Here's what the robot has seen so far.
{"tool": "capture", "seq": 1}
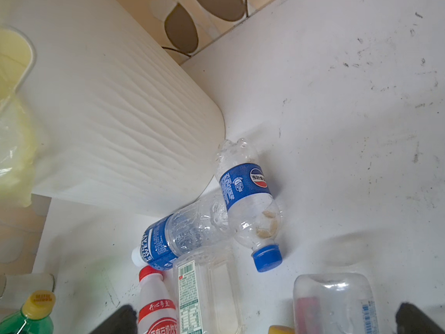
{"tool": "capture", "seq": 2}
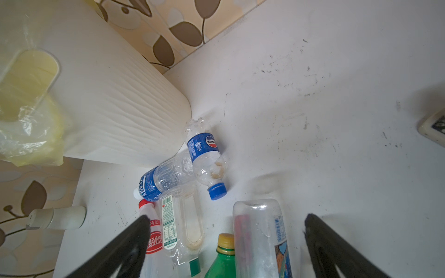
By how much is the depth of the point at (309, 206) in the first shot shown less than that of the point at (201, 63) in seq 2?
6.9 inches
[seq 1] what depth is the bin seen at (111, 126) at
Approx. 11.5 inches
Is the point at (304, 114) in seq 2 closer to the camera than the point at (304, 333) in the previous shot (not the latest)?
No
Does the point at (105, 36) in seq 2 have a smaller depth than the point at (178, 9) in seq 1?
Yes
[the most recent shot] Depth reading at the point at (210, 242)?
Approx. 11.1 inches
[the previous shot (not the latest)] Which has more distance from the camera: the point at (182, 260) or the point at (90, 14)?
The point at (182, 260)
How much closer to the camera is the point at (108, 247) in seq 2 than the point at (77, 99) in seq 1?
7.5 inches
